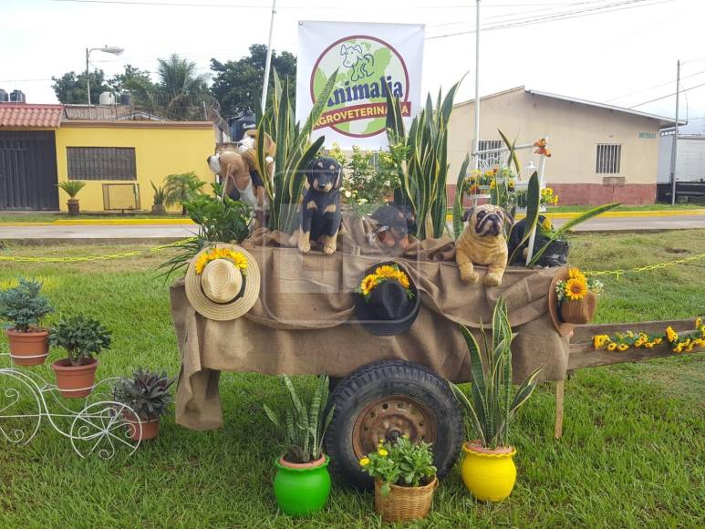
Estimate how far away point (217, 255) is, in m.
2.98
